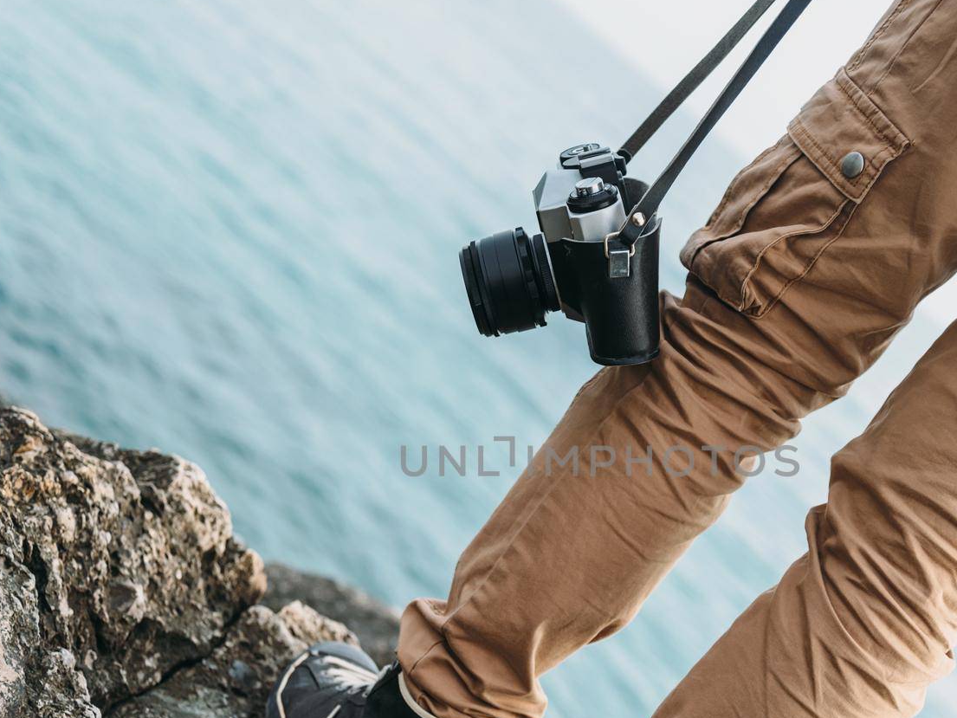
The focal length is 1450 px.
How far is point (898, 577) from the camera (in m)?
0.966
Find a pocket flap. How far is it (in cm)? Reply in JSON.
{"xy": [846, 134], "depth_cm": 101.6}
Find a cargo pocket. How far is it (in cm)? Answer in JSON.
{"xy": [792, 197], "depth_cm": 103.0}
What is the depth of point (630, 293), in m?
1.058
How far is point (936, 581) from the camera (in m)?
0.964
